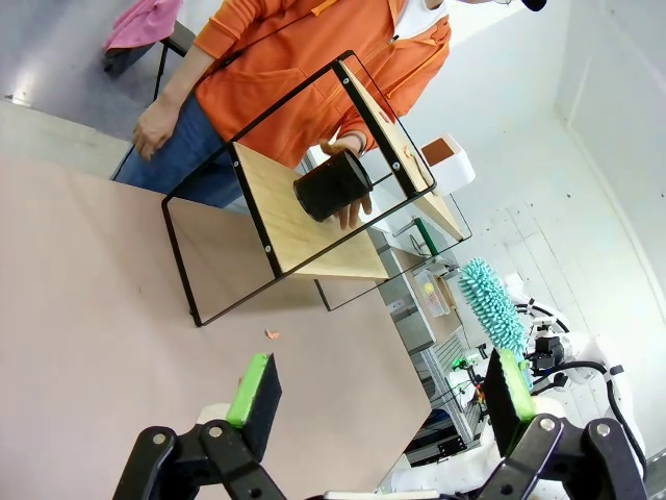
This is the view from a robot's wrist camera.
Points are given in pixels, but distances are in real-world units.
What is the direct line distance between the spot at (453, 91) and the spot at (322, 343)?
About 216.3 cm.
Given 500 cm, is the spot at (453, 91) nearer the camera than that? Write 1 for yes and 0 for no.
1
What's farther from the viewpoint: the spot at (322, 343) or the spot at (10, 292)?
The spot at (322, 343).
